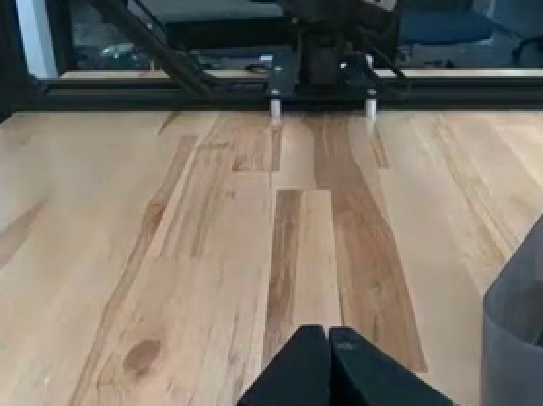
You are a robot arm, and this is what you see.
Q1. Estimate depth: the point at [207, 346]. In centimetres, please. Tell me briefly.
A1. The camera depth at the point at [207, 346] is 34.9 centimeters.

Q2. Estimate depth: the point at [329, 305]. In centimetres, please. Tell me briefly.
A2. The camera depth at the point at [329, 305] is 38.3 centimeters.

Q3. Estimate depth: the point at [473, 329]. In centimetres, please. Tell me briefly.
A3. The camera depth at the point at [473, 329] is 36.0 centimeters.

